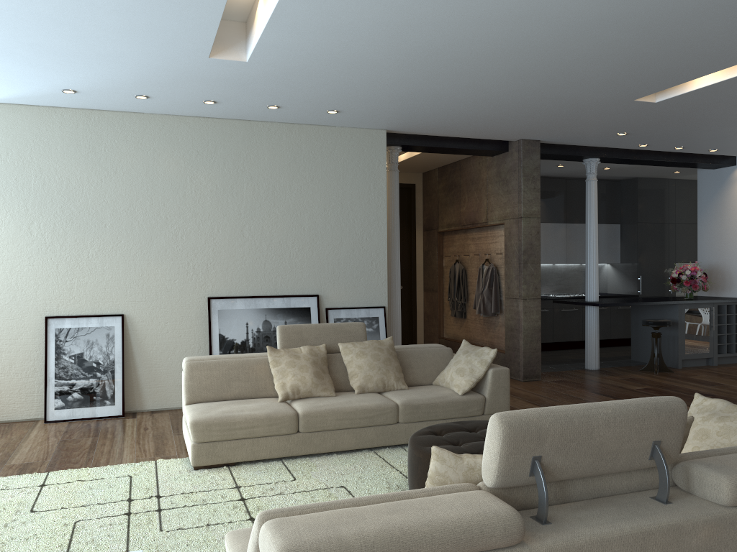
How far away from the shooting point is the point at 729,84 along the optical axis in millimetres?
5553

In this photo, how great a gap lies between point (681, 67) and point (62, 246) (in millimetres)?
5701

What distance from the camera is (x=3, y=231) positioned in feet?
19.6

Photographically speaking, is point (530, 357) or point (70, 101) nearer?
point (70, 101)

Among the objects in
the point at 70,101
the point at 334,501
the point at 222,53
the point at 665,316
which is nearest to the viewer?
the point at 334,501

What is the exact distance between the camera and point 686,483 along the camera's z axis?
2.33m

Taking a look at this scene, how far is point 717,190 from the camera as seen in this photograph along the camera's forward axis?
9.74 m

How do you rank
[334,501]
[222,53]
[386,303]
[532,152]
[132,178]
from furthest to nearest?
[532,152], [386,303], [132,178], [222,53], [334,501]

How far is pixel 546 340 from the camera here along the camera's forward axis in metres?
10.7

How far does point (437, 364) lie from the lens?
18.7 ft

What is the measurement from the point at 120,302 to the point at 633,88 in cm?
522

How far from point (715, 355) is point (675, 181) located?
3880 mm

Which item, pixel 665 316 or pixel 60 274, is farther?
pixel 665 316

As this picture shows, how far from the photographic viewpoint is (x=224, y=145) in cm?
665

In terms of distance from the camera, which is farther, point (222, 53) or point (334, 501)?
point (222, 53)

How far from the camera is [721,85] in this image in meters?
5.57

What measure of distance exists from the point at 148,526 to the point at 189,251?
3.51 metres

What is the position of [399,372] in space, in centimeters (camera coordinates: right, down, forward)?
(26, 82, 541)

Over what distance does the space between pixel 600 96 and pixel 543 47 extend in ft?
5.29

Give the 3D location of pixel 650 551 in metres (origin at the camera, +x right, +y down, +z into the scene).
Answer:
(0.90, 0.88, 2.04)

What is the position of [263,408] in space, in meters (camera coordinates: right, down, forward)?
(-0.78, 0.98, 4.72)

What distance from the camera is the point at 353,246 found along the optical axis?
23.4 ft

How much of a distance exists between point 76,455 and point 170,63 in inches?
122
